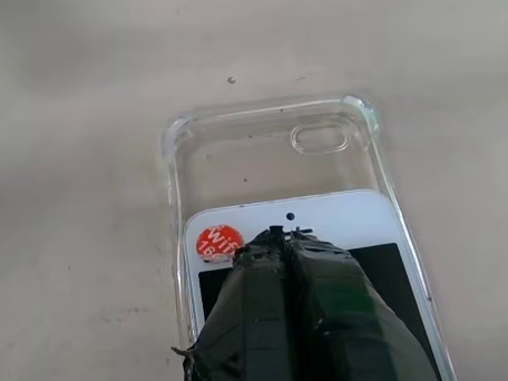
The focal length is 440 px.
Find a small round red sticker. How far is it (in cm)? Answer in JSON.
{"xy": [218, 241], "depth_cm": 10.1}
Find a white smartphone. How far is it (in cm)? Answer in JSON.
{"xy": [334, 218], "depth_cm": 10.7}
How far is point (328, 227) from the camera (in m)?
0.106
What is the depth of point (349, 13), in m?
0.130
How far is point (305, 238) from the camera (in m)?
0.104
